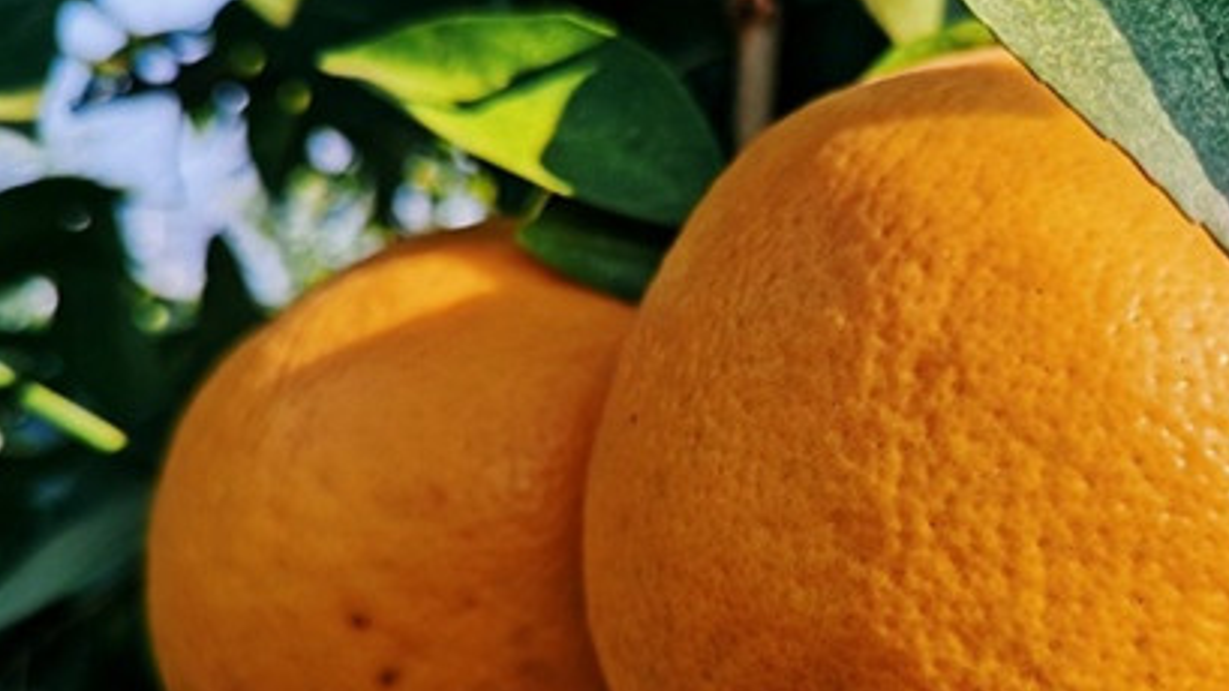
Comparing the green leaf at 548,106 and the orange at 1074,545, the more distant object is the green leaf.
